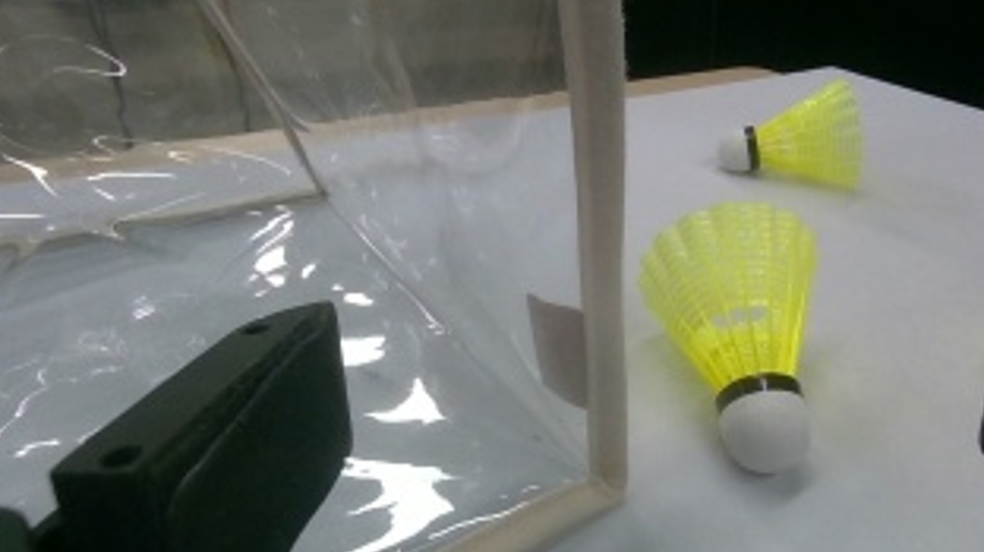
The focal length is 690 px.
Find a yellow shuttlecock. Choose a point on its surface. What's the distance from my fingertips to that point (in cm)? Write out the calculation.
Where the fingertips would meet: pixel (659, 323), depth ≈ 11.2 cm
Yellow shuttlecock: pixel (733, 260), depth ≈ 22.2 cm
Forward = object depth - fingertip depth = 22.2 - 11.2 = 11.0 cm
Right of the fingertips ≈ 3.4 cm
Down from the fingertips ≈ -1.4 cm
Distance = √(forward² + right² + down²) = √(11.0² + 3.4² + (-1.4)²) = 11.6 cm
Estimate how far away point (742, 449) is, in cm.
19.7
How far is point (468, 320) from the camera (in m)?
0.26
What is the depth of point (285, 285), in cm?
27.1
